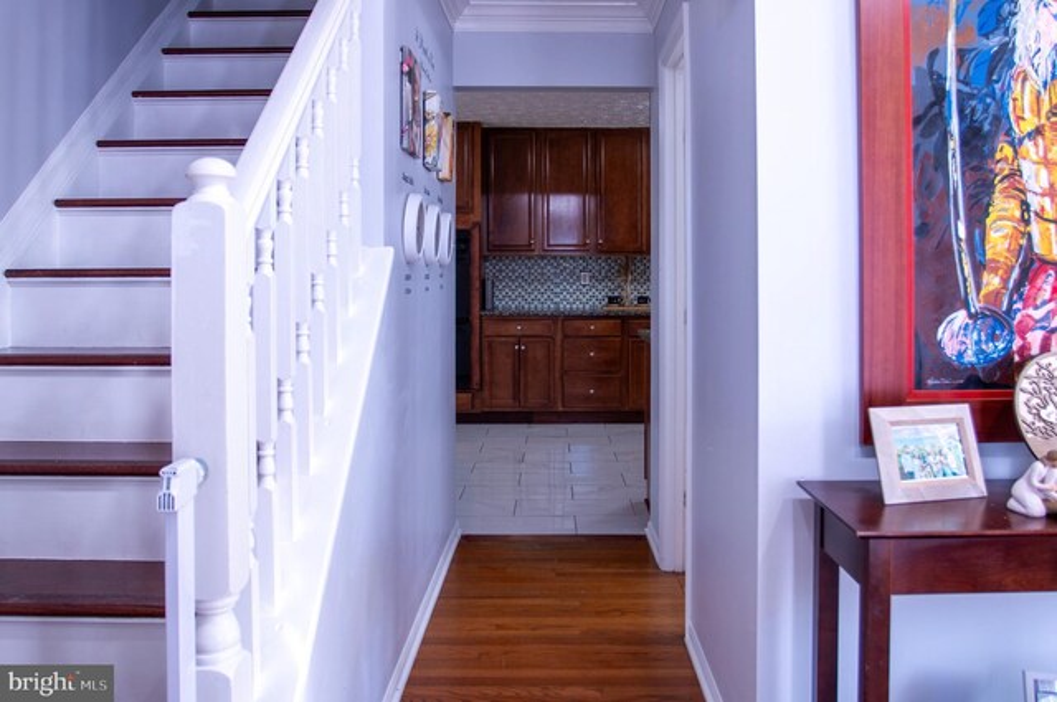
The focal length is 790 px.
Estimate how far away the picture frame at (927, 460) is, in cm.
161.8
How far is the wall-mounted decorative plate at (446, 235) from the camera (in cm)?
328.1
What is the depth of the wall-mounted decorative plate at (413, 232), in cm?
256.1
